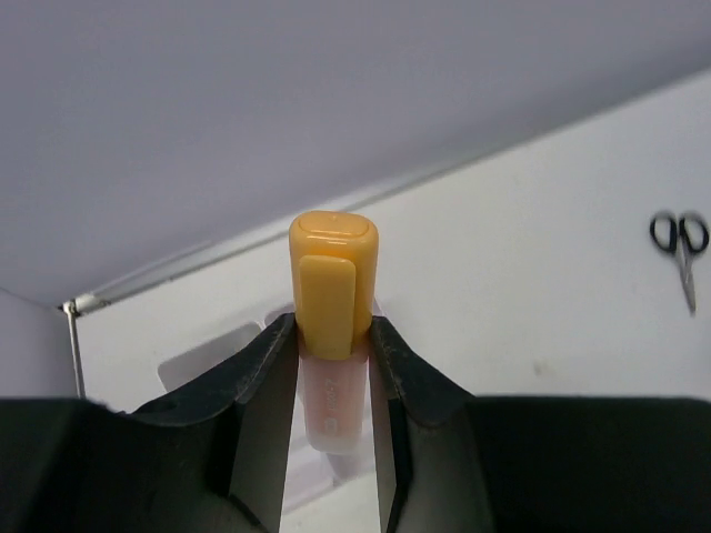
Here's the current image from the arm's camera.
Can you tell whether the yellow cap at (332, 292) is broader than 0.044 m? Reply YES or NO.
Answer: NO
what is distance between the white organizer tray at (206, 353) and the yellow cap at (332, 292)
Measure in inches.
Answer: approximately 11.4 in
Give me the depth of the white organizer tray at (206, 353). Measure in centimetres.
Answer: approximately 37.4 cm
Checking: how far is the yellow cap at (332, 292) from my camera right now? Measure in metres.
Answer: approximately 0.118 m
